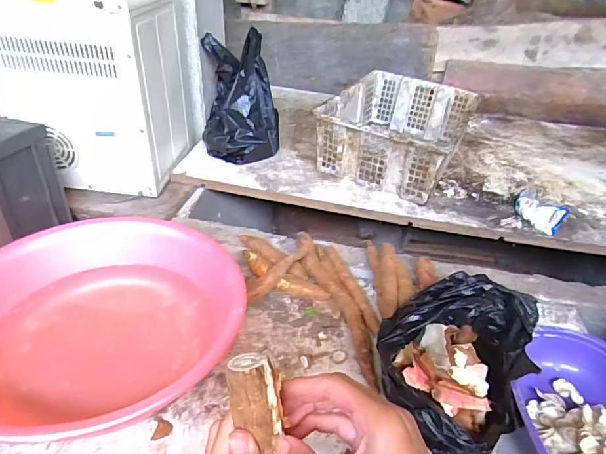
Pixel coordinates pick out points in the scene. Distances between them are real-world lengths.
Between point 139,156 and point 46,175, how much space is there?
177 millimetres

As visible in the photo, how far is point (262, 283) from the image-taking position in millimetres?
789

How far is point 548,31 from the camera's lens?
1387 millimetres

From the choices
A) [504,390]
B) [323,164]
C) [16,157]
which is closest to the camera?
[504,390]

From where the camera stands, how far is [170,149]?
1050 mm

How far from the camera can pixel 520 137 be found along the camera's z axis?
4.688ft

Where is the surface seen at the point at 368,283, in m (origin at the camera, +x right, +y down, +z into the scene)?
(0.132, 0.114, 0.874)

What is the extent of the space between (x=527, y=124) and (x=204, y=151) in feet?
3.74

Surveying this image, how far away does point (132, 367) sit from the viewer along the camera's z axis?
2.167 feet

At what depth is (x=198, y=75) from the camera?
1.17 meters

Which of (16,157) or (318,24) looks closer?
(16,157)

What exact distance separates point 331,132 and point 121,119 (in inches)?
18.24

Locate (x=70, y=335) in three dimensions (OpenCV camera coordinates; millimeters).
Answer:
(-370, 173, 702)

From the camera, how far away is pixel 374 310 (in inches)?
31.67

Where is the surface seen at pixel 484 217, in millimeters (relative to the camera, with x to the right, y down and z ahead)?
(427, -23, 1011)

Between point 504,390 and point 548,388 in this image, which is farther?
point 548,388

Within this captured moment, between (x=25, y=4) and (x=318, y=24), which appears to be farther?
(x=318, y=24)

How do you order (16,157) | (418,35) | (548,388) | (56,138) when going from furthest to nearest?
(418,35)
(56,138)
(16,157)
(548,388)

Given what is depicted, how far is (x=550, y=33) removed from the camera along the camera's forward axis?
4.559ft

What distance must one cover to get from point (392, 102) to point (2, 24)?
1.01m

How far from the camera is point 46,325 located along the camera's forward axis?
0.70 m

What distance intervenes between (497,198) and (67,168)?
102.8cm

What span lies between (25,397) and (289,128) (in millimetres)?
1005
